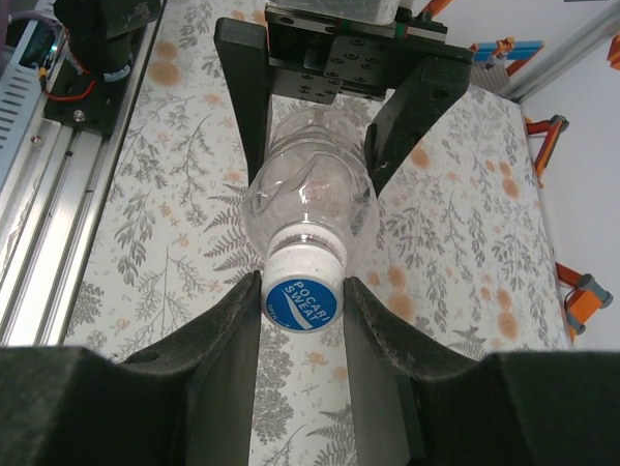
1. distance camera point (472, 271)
62.4 centimeters.
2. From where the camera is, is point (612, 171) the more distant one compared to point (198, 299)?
Yes.
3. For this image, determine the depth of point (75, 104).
45.0 centimeters.
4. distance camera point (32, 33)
47.3 centimeters.
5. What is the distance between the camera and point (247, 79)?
18.6 centimeters.
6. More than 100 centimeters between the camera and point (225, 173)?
No.
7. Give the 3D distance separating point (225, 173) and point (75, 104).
18.2 centimeters.
